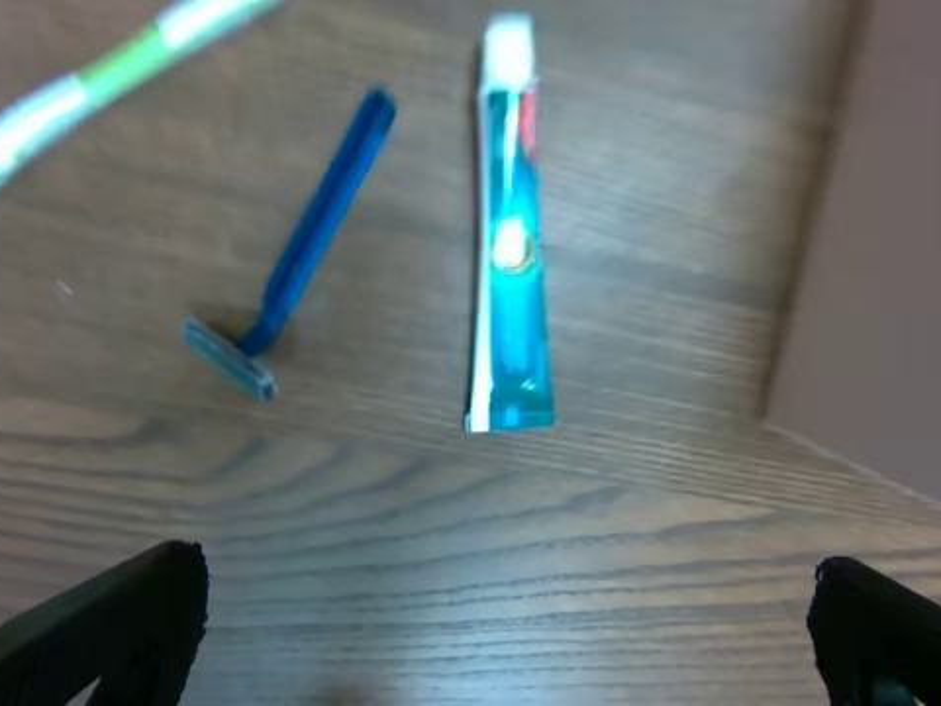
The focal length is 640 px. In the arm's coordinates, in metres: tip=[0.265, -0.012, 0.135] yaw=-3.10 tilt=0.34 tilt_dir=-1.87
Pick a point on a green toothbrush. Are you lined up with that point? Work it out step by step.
Green toothbrush: at (22, 130)
Going straight down, the gripper lands at: (456, 386)
Gap right in the picture ≈ -0.147 m
Gap up in the picture ≈ 0.090 m
Picture right, in the arm's axes = (cos(yaw), sin(yaw)) = (cos(-3.10), sin(-3.10)) = (-0.999, -0.042)
Picture up, in the arm's axes = (-sin(yaw), cos(yaw)) = (0.042, -0.999)
Move = gap right × picture right + gap up × picture up = -0.147 × (-0.999, -0.042) + 0.090 × (0.042, -0.999) = (0.151, -0.084) m
New position = tip + move = (0.265, -0.012) + (0.151, -0.084) = (0.416, -0.096) m
Distance to move = √(0.151² + (-0.084)²) = 0.173 m
Lined up (within 0.02 m)? 0.173 ≥ 0.02, so no
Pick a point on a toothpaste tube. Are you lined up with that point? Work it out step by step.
Toothpaste tube: at (510, 389)
Going straight down, the gripper lands at: (456, 386)
Gap right in the picture ≈ 0.020 m
Gap up in the picture ≈ 0.000 m
Picture right, in the arm's axes = (cos(yaw), sin(yaw)) = (cos(-3.10), sin(-3.10)) = (-0.999, -0.042)
Picture up, in the arm's axes = (-sin(yaw), cos(yaw)) = (0.042, -0.999)
Move = gap right × picture right + gap up × picture up = 0.020 × (-0.999, -0.042) + 0.000 × (0.042, -0.999) = (-0.020, -0.001) m
New position = tip + move = (0.265, -0.012) + (-0.020, -0.001) = (0.245, -0.013) m
Distance to move = √((-0.020)² + (-0.001)²) = 0.02002 m
Lined up (within 0.02 m)? 0.02002 ≥ 0.02, so no
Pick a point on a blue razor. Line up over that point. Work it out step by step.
Blue razor: at (232, 353)
Going straight down, the gripper lands at: (456, 386)
Gap right in the picture ≈ -0.078 m
Gap up in the picture ≈ 0.014 m
Picture right, in the arm's axes = (cos(yaw), sin(yaw)) = (cos(-3.10), sin(-3.10)) = (-0.999, -0.042)
Picture up, in the arm's axes = (-sin(yaw), cos(yaw)) = (0.042, -0.999)
Move = gap right × picture right + gap up × picture up = -0.078 × (-0.999, -0.042) + 0.014 × (0.042, -0.999) = (0.079, -0.011) m
New position = tip + move = (0.265, -0.012) + (0.079, -0.011) = (0.344, -0.023) m
Distance to move = √(0.079² + (-0.011)²) = 0.080 m
Lined up before moving (within 0.02 m)? 0.080 ≥ 0.02, so no
